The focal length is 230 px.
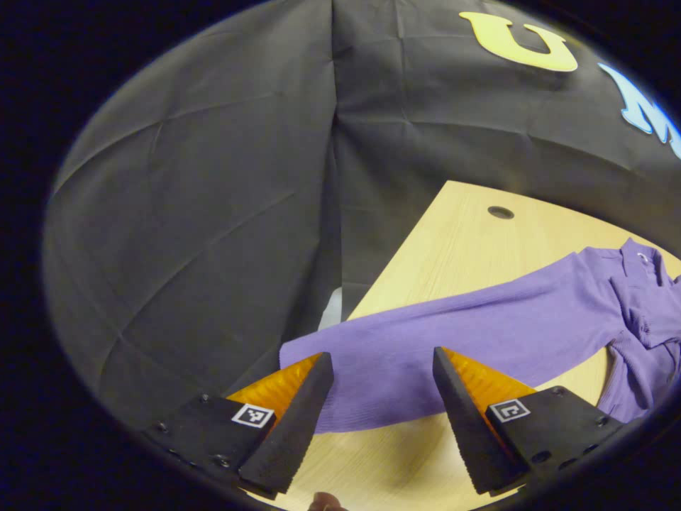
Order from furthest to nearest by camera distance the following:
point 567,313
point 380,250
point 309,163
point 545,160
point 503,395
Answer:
point 380,250
point 309,163
point 545,160
point 567,313
point 503,395

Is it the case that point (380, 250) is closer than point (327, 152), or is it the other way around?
point (327, 152)

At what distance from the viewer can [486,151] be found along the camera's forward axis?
477 mm

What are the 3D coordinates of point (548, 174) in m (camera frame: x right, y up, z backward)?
(0.530, 0.256, -0.369)

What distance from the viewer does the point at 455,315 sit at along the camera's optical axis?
8.34 inches

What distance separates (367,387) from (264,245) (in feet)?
2.000

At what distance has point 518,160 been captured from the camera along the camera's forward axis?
41.7cm

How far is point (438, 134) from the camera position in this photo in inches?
21.78

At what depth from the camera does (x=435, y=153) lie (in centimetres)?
59.8

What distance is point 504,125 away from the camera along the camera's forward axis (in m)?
0.394

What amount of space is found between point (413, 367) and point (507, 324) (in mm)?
116

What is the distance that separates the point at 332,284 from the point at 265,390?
109.6 centimetres

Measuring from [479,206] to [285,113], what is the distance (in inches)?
26.36

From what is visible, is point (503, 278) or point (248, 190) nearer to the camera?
point (503, 278)

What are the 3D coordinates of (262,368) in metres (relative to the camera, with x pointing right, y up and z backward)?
(-0.319, -0.483, -0.739)

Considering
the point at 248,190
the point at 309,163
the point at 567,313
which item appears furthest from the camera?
the point at 309,163

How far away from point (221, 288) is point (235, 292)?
5.3 cm

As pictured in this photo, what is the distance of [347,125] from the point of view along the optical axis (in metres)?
0.744

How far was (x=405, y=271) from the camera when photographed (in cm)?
29.8

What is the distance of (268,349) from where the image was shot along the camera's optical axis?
0.760 meters

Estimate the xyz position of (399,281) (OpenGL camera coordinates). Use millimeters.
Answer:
(76, -38, -284)

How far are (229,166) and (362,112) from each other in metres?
0.509

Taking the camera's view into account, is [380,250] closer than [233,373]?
No
